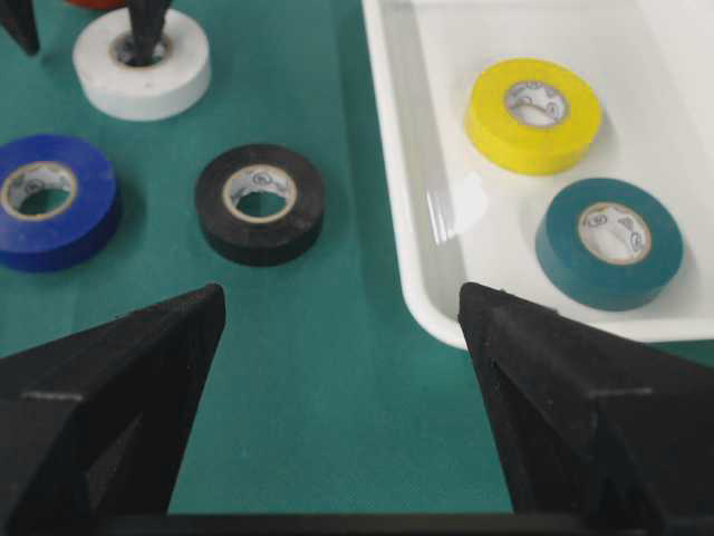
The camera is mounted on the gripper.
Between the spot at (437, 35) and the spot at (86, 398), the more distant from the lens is the spot at (437, 35).
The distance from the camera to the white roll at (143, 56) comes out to 40.9 centimeters.
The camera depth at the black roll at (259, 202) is 38.4 centimeters.
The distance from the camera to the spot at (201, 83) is 41.5 centimeters.
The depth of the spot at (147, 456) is 12.2 centimeters.
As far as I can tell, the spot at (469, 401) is 33.4 centimeters from the camera.
